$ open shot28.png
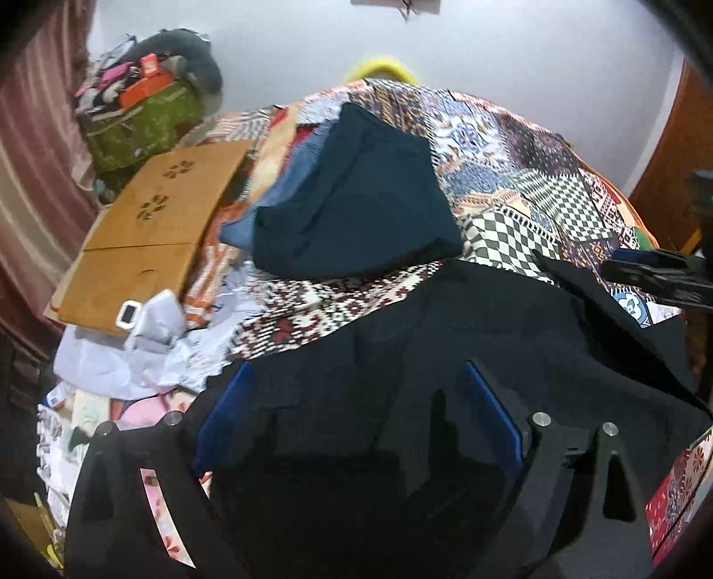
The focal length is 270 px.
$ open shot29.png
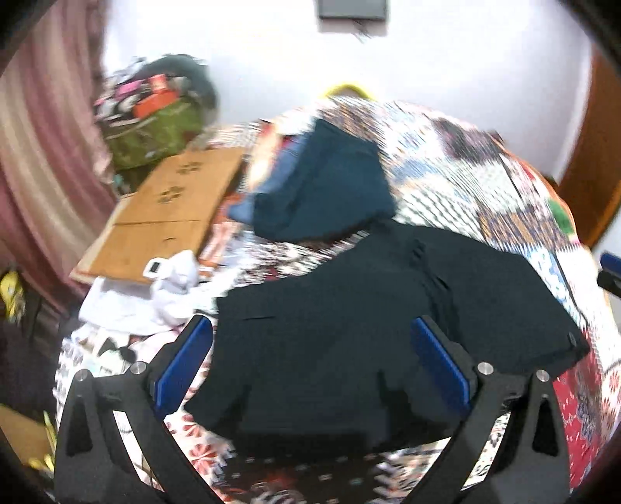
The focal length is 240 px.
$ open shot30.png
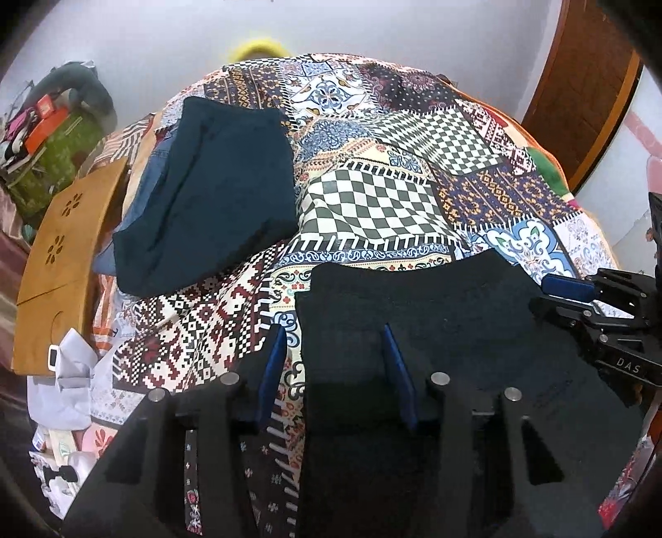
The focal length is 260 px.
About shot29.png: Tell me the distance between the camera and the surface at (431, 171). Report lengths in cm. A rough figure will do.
I'd say 42 cm.
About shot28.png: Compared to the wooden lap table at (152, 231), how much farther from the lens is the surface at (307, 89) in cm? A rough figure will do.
Roughly 76 cm farther from the camera.
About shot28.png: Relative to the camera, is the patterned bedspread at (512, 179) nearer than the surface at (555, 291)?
no
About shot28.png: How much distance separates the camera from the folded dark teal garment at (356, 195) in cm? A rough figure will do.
I'd say 36 cm.
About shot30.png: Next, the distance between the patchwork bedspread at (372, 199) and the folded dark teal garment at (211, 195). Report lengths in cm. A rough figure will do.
I get 21 cm.
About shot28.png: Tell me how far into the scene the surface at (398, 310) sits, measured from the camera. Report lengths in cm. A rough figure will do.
I'd estimate 21 cm.
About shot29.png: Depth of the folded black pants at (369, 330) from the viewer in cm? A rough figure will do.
The depth is 20 cm.
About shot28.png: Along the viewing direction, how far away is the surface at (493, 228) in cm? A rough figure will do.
29 cm.
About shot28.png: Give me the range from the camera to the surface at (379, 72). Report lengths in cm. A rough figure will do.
105 cm from the camera.
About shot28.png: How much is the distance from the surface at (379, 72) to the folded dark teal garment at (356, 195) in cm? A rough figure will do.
Just about 117 cm.
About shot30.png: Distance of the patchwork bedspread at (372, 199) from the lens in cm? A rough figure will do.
It's 26 cm away.
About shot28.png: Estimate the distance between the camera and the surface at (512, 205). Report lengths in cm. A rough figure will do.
I'd estimate 31 cm.
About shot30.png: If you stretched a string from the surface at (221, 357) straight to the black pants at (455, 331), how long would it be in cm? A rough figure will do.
About 17 cm apart.
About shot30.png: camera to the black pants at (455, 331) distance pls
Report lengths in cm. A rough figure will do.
14 cm, roughly.
